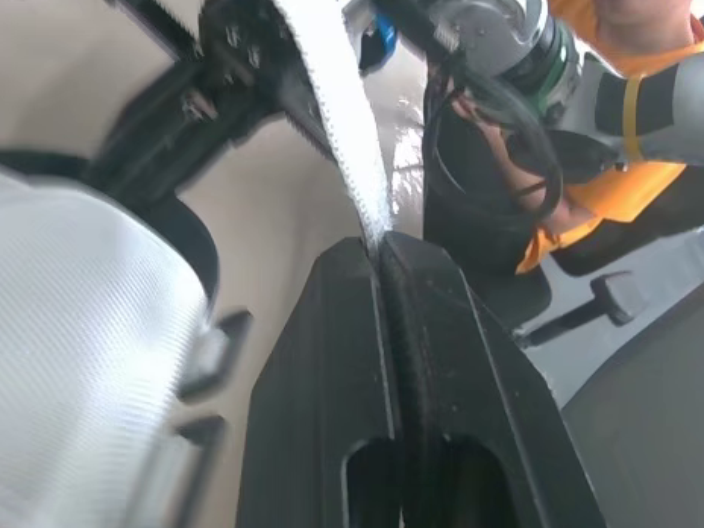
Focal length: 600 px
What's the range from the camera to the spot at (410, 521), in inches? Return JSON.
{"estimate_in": 2.5}
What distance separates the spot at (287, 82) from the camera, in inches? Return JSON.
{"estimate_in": 7.4}
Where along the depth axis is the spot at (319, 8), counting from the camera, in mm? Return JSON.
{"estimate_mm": 81}
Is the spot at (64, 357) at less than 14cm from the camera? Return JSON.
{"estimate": true}
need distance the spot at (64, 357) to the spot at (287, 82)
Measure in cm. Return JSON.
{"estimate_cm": 11.5}
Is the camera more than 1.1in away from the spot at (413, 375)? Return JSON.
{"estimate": true}
